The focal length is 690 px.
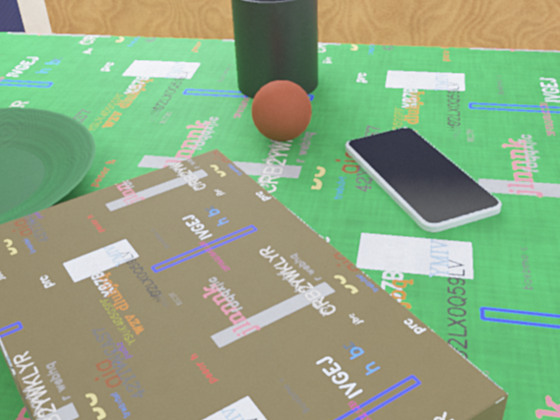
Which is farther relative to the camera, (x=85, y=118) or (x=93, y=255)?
(x=85, y=118)

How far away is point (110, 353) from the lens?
0.359 metres

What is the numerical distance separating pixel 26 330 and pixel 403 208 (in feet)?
1.015

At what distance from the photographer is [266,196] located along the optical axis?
1.551 feet

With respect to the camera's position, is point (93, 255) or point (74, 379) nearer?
point (74, 379)

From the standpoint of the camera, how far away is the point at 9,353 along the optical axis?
1.187ft

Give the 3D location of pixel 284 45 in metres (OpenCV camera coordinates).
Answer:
(0.005, -0.166, 0.694)

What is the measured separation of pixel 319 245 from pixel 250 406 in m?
0.128

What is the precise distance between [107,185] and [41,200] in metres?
0.061

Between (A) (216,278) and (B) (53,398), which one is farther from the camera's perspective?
(A) (216,278)

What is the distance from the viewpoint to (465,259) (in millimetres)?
509

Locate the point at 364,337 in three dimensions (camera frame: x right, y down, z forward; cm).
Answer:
(4.4, 6.7, 36.2)

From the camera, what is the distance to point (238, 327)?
1.220 feet

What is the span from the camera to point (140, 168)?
0.630 m

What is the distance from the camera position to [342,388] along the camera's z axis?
336 millimetres

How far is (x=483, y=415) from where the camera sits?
326mm

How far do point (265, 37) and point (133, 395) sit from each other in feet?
1.459
